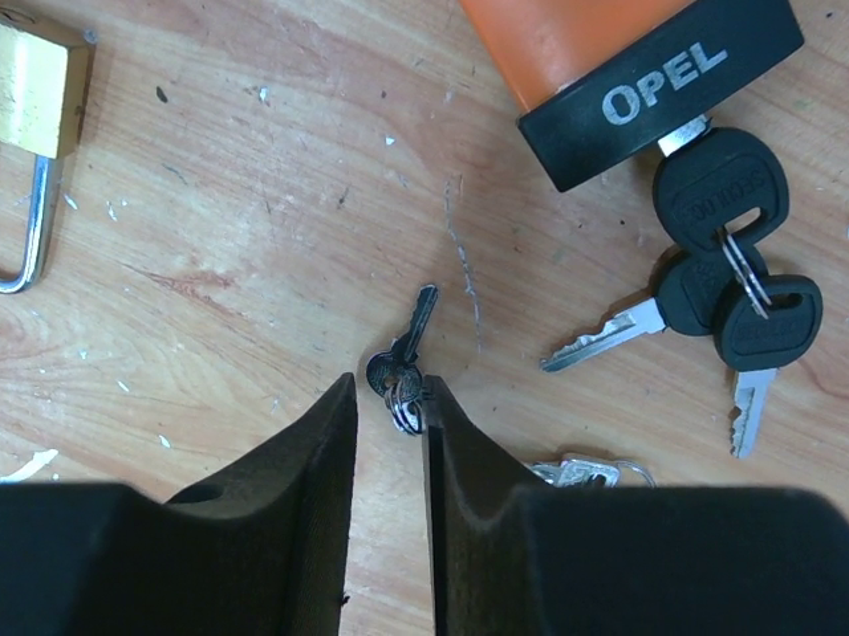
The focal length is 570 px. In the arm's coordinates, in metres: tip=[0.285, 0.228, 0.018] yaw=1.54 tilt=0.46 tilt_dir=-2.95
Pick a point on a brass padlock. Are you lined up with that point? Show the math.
Brass padlock: at (8, 60)
Where the gripper would land: (392, 389)
Error right in the picture ≈ -0.076 m
Error up in the picture ≈ 0.080 m
Picture right, in the arm's axes = (cos(yaw), sin(yaw)) = (cos(1.54), sin(1.54)) = (0.031, 1.000)
Picture up, in the arm's axes = (-sin(yaw), cos(yaw)) = (-1.000, 0.031)
Move = error right * picture right + error up * picture up = -0.076 * (0.031, 1.000) + 0.080 * (-1.000, 0.031) = (-0.082, -0.074) m
Goal = tip + move = (0.285, 0.228) + (-0.082, -0.074) = (0.203, 0.154) m
Length of the move = sqrt((-0.082)^2 + (-0.074)^2) = 0.110 m
Lined up (within 0.02 m)? 0.110 >= 0.02, so no
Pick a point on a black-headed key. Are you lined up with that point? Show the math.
Black-headed key: at (719, 178)
Where the gripper would land: (392, 389)
Error right in the picture ≈ 0.064 m
Error up in the picture ≈ 0.059 m
Picture right, in the arm's axes = (cos(yaw), sin(yaw)) = (cos(1.54), sin(1.54)) = (0.031, 1.000)
Picture up, in the arm's axes = (-sin(yaw), cos(yaw)) = (-1.000, 0.031)
Move = error right * picture right + error up * picture up = 0.064 * (0.031, 1.000) + 0.059 * (-1.000, 0.031) = (-0.057, 0.066) m
Goal = tip + move = (0.285, 0.228) + (-0.057, 0.066) = (0.228, 0.294) m
Length of the move = sqrt((-0.057)^2 + 0.066^2) = 0.087 m
Lined up (within 0.02 m)? 0.087 >= 0.02, so no
